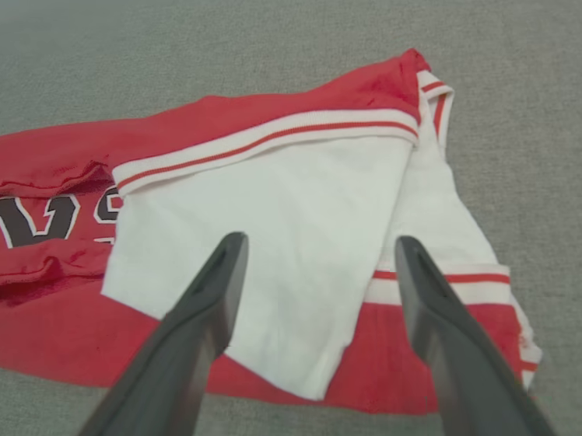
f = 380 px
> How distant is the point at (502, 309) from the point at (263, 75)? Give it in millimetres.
They're about 195 millimetres apart.
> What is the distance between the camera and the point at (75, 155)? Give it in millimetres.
Estimated at 229 millimetres.
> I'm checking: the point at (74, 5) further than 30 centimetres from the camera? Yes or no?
yes
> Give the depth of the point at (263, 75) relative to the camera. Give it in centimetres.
Its depth is about 25 centimetres.
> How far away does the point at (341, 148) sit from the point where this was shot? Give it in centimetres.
Somewhere near 18 centimetres.
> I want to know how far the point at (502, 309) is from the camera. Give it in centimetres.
It's about 14 centimetres away.
